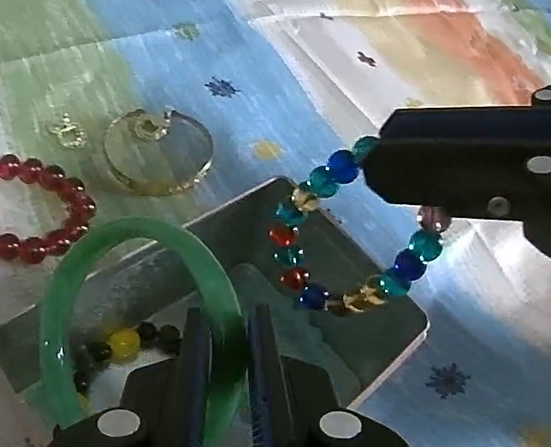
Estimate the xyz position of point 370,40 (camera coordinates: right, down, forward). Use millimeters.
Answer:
(88, -162, 445)

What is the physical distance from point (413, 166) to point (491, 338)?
19.2 centimetres

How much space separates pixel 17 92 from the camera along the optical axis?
0.293 m

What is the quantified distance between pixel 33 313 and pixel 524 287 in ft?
0.931

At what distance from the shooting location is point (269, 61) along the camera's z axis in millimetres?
381

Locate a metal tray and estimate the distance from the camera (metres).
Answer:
(383, 323), 0.217 metres

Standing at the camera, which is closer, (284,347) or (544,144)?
(544,144)

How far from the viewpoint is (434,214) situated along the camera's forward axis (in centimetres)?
13.2

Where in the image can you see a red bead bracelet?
(20,208)

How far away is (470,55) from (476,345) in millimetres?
336

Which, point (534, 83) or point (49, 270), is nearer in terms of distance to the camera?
point (49, 270)

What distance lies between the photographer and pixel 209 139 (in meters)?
0.322

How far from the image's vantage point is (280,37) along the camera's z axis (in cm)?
40.3

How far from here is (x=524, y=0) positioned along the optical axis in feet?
2.166

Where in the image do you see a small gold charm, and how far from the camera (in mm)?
(69,131), 291 mm

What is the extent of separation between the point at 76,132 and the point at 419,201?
0.229 meters

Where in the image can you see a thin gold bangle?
(160, 163)

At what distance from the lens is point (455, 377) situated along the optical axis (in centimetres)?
25.8

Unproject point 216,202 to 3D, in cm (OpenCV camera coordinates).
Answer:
(-3.3, -1.2, 29.8)

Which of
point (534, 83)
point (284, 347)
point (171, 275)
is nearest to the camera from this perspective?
point (171, 275)

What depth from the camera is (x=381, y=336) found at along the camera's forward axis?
0.723 feet
